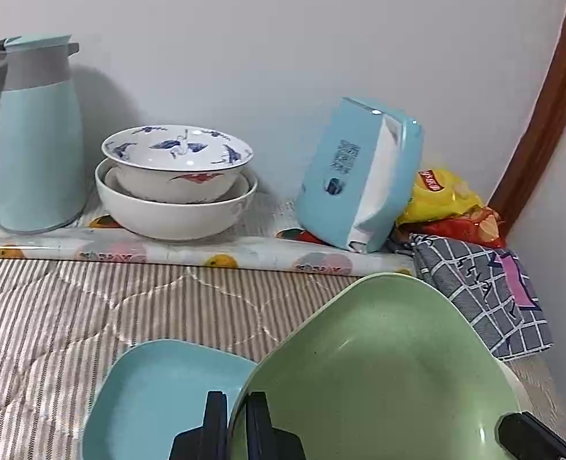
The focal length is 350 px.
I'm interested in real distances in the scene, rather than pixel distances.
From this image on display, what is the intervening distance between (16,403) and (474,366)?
13.00 inches

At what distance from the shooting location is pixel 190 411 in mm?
240

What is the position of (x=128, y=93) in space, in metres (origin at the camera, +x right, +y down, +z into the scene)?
(-0.204, -0.204, 0.439)

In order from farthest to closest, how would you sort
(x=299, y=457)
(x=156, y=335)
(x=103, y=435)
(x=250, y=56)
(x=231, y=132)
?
(x=231, y=132) → (x=250, y=56) → (x=156, y=335) → (x=103, y=435) → (x=299, y=457)

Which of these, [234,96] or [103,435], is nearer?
[103,435]

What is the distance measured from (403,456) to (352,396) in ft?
0.136

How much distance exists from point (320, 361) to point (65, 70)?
393 millimetres

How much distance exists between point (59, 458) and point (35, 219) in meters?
0.287

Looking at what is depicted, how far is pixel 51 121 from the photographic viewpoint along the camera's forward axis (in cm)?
31.6

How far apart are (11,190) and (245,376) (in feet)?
1.105

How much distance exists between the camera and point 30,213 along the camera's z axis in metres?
0.343

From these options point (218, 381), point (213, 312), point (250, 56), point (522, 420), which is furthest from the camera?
point (250, 56)

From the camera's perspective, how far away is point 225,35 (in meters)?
0.433

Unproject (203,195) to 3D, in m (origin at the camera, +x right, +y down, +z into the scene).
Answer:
(-0.084, -0.039, 0.372)

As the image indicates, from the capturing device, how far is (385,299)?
0.540 feet

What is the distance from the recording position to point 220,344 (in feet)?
1.026

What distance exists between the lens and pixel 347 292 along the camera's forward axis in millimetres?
150

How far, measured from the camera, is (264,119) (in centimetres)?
51.8

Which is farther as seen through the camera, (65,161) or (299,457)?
(65,161)

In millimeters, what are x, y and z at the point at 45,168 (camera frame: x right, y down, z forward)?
(-262, -86, 333)

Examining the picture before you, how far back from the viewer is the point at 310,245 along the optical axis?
447mm

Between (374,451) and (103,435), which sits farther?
(103,435)

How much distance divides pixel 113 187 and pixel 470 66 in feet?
2.006
